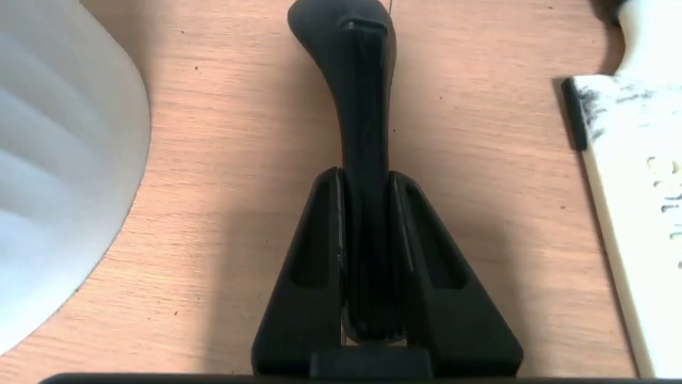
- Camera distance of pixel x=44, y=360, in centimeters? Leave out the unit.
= 14
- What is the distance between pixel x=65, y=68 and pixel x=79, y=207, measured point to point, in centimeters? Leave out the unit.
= 5
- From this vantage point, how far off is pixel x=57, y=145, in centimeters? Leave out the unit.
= 11
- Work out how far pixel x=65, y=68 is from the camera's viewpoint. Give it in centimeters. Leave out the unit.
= 11
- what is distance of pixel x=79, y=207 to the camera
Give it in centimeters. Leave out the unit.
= 12
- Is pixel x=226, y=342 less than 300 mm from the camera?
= yep
